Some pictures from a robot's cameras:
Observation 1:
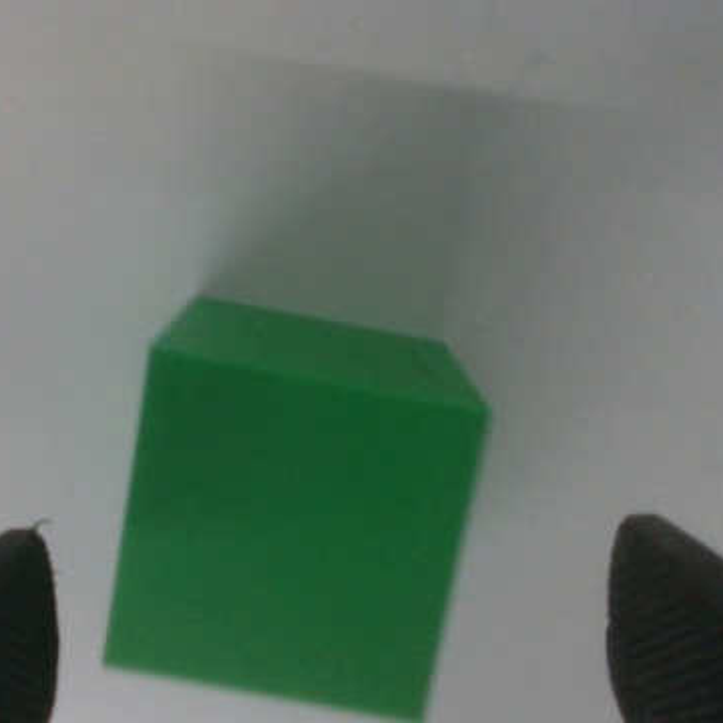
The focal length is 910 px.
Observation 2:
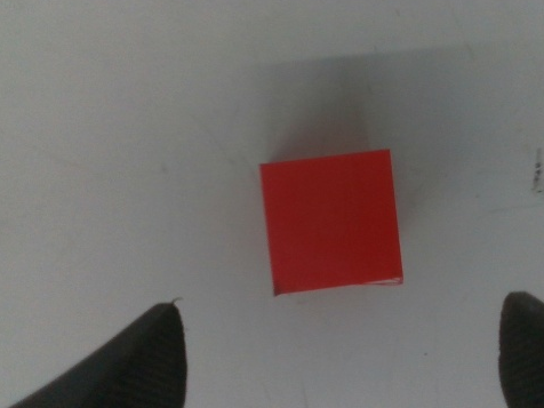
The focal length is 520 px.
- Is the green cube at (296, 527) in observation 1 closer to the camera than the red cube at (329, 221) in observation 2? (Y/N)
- Y.
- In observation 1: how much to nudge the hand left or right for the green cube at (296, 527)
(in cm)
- Left by 0.5 centimetres.
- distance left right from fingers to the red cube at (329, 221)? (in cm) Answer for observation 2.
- Left by 0.4 centimetres.
